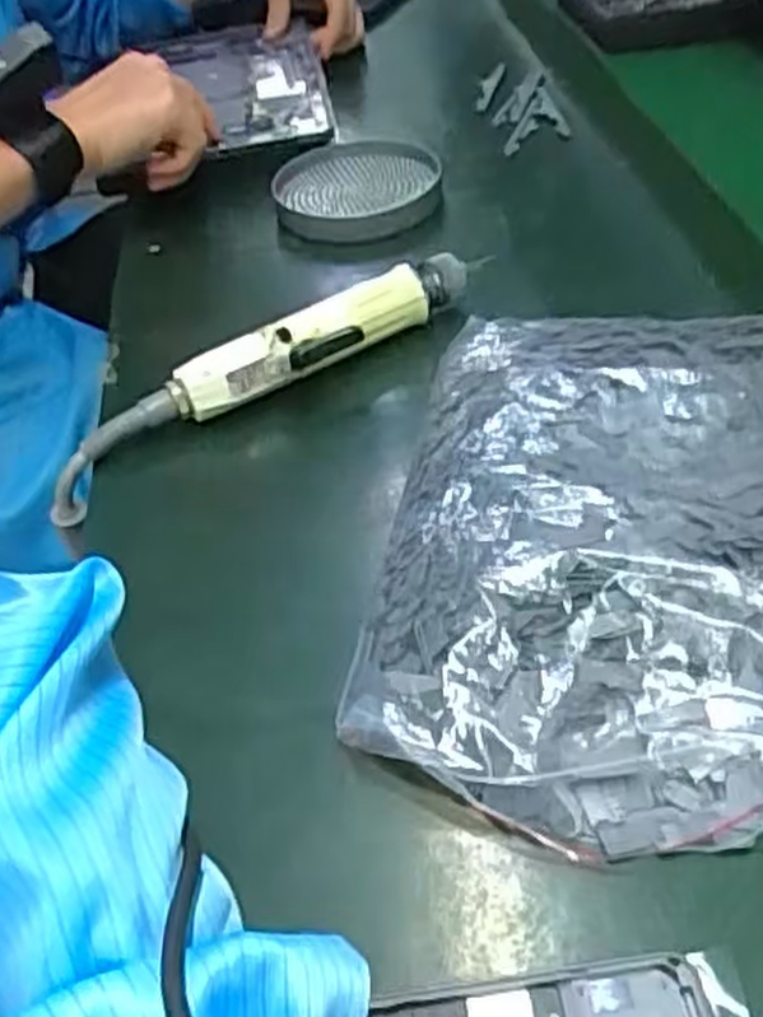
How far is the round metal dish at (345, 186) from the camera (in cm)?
67.9
